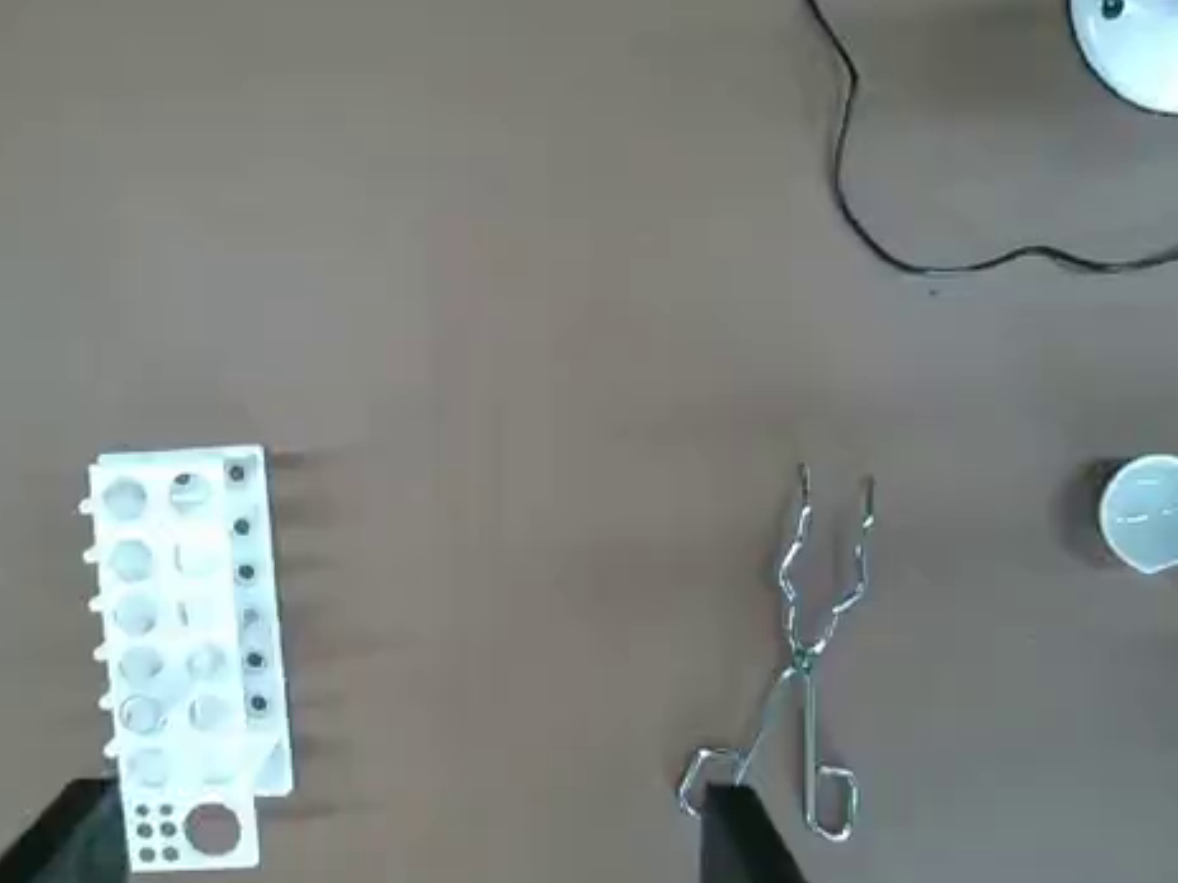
Q: What's the span of the white tube rack along its longest direction (cm)?
A: 22.6
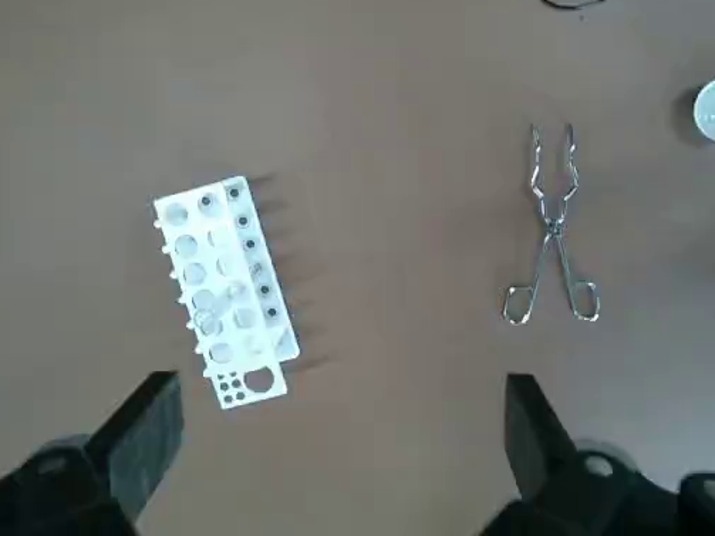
Q: What's the span of the white test tube rack along its longest direction (cm)?
A: 22.4
